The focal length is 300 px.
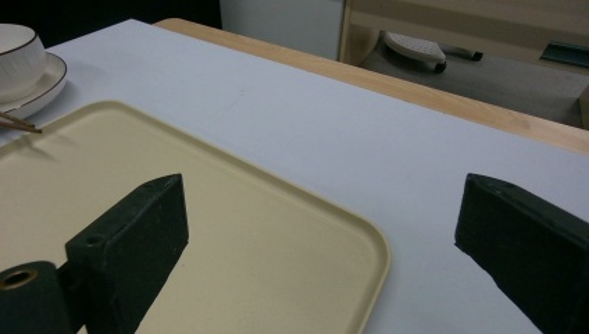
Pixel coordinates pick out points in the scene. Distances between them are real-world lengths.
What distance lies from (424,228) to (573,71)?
124.7 centimetres

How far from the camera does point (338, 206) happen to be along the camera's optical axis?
0.252 m

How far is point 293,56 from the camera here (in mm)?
520

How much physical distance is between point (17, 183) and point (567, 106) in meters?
1.953

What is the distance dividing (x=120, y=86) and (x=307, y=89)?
0.254 metres

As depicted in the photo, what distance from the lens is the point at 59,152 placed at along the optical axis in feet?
1.012

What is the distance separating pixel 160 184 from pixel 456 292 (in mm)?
219

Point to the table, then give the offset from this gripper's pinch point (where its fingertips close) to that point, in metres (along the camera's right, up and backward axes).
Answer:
(388, 146), offset (0.093, 0.028, -0.215)

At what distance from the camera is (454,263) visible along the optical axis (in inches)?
9.05

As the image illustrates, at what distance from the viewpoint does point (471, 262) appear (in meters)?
0.231

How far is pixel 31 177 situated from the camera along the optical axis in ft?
0.929

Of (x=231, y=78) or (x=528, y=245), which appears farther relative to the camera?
(x=231, y=78)

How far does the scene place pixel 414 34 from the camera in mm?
1256

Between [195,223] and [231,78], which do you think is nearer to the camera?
[195,223]

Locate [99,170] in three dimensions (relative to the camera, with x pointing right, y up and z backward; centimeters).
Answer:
(-18.9, -0.4, -29.2)

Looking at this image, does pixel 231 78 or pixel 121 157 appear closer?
pixel 121 157

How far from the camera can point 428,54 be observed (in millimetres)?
1621

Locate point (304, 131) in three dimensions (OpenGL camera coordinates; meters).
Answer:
(0.012, 0.040, -0.344)
